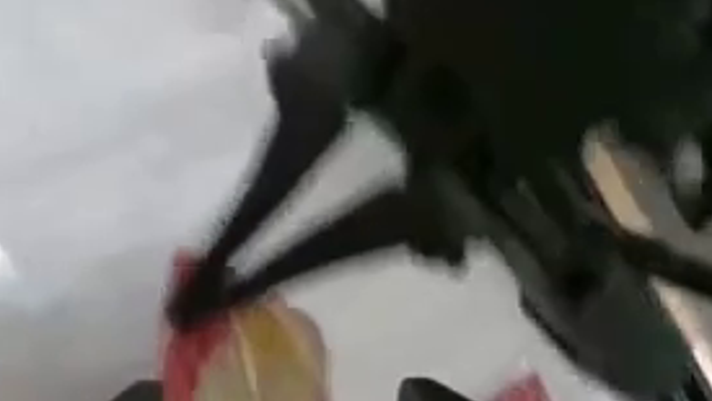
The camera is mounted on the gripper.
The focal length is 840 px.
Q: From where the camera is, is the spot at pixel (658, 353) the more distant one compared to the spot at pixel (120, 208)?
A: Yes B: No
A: B
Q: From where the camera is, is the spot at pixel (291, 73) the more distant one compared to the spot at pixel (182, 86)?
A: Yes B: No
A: B
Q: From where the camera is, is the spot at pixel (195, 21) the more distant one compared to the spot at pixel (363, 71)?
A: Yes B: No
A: A
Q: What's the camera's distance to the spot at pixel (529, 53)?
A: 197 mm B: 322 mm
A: A
